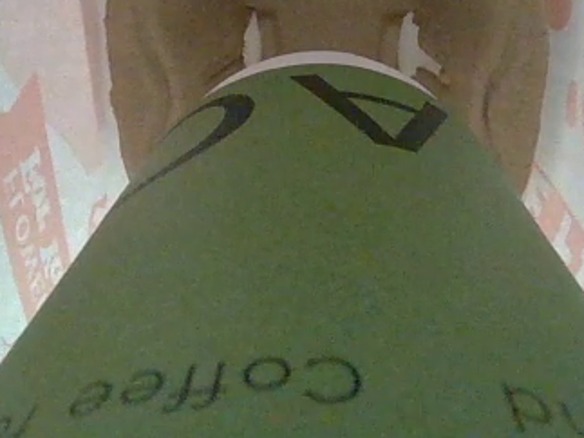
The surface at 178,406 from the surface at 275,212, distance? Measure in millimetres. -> 25 mm
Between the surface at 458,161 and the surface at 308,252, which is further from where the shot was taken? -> The surface at 458,161
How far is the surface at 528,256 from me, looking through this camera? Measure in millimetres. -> 72 mm
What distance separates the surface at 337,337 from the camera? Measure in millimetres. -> 56 mm
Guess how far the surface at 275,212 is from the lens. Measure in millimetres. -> 71 mm
